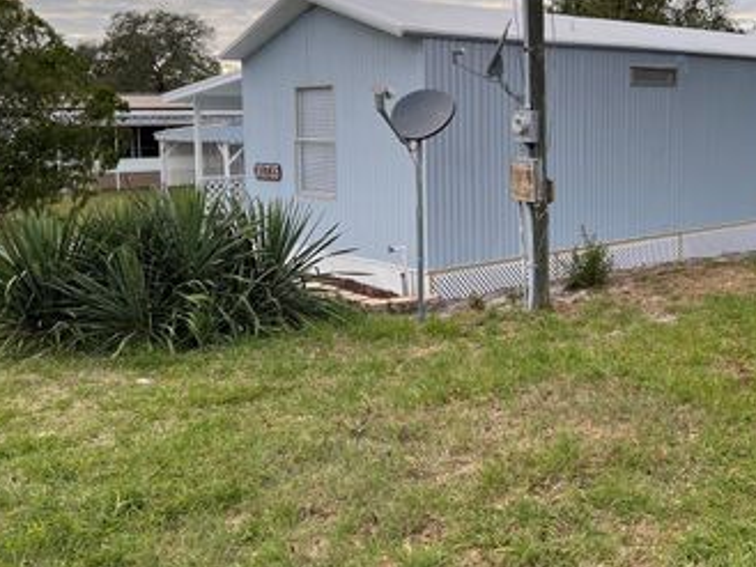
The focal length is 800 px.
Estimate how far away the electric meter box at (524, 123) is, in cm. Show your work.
Endpoints: (524, 107), (524, 143)
Physical size ≈ 27.8 cm
Size in pixels = 143 - 107 = 36 px
Distance = focal length × physical size / size in pixels = 800 × 27.8 / 36 = 617.8 cm
